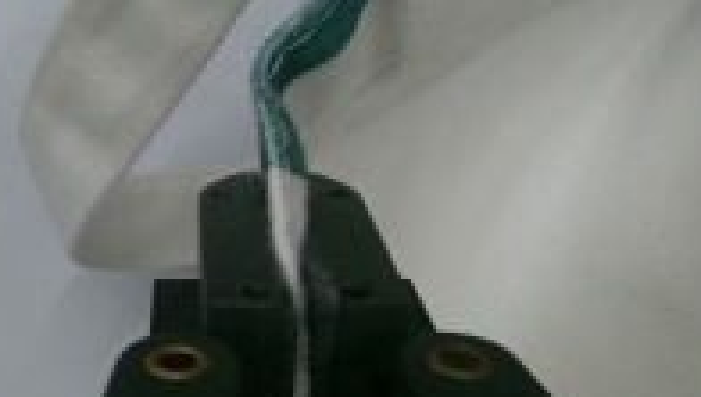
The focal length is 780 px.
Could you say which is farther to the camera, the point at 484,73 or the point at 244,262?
the point at 484,73

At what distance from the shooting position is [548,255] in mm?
187

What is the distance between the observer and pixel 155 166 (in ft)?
0.648

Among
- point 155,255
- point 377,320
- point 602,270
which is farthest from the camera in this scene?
point 602,270

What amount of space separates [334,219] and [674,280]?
110 mm

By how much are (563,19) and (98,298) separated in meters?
0.132

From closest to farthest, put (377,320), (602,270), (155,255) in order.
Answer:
(377,320)
(155,255)
(602,270)

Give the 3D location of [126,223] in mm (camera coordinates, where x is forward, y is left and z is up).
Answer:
(158, 47, -5)

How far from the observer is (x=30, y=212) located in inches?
7.52

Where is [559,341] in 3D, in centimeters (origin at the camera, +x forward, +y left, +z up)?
(18.1, -4.4, -3.1)

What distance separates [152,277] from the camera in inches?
7.31

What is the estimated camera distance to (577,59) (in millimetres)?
199

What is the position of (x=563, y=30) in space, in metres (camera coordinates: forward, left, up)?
(0.200, -0.049, 0.040)

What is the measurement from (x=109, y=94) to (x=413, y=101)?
7.8 cm

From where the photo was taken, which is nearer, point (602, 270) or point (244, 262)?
point (244, 262)

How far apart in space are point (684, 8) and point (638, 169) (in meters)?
0.043

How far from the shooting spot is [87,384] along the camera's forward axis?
0.177m

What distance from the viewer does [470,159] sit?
190 mm

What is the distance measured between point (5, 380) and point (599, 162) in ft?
0.491

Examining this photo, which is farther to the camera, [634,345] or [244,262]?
[634,345]

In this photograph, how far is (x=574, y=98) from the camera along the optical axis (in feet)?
0.648

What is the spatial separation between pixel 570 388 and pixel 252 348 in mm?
114

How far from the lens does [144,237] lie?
162mm
